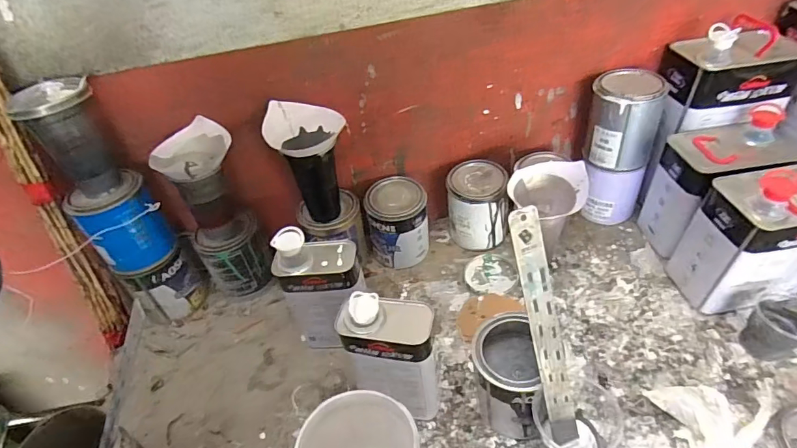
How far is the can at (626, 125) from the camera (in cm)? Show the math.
Endpoints: (626, 68), (626, 171)
Real size ~ 17.3 cm
Apparent size = 171 - 68 = 103 px
Focal length ~ 440 px
Depth = focal length * real size / apparent size = 440 * 17.3 / 103 = 73.9 cm
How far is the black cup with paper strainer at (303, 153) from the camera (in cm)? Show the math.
Endpoints: (313, 104), (313, 220)
Real size ~ 18.6 cm
Apparent size = 220 - 104 = 116 px
Depth = focal length * real size / apparent size = 440 * 18.6 / 116 = 70.6 cm
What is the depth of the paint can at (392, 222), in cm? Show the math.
Endpoints: (395, 175), (395, 268)
Real size ~ 16.8 cm
Apparent size = 268 - 175 = 93 px
Depth = focal length * real size / apparent size = 440 * 16.8 / 93 = 79.5 cm
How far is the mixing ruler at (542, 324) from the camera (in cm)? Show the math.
Endpoints: (521, 208), (567, 443)
Real size ~ 25.2 cm
Apparent size = sqrt((567 - 521)**2 + (443 - 208)**2) = 239 px
Depth = focal length * real size / apparent size = 440 * 25.2 / 239 = 46.4 cm
